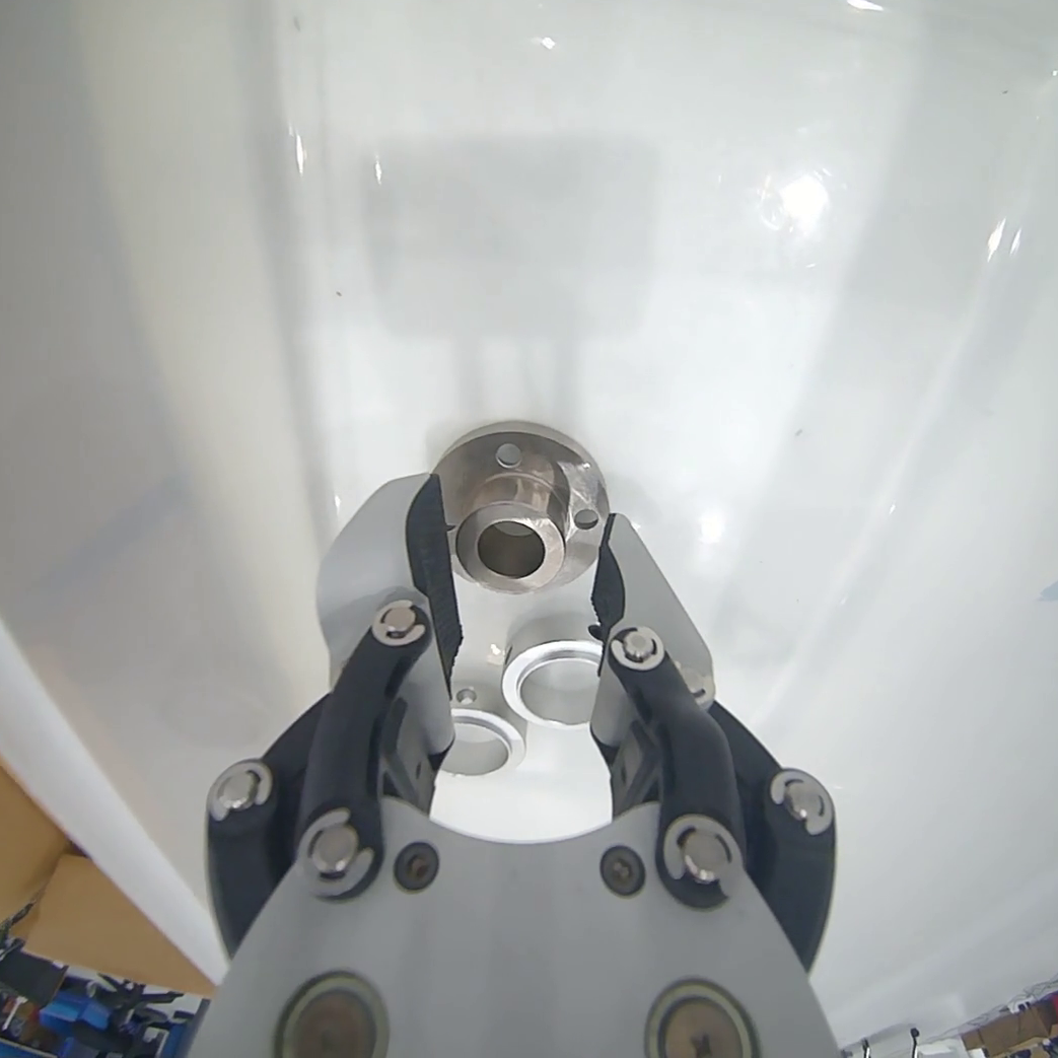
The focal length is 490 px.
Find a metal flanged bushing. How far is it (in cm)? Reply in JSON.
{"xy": [527, 505], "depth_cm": 12.2}
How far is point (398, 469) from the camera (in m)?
0.149
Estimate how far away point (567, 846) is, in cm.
6.1
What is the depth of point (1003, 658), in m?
0.180
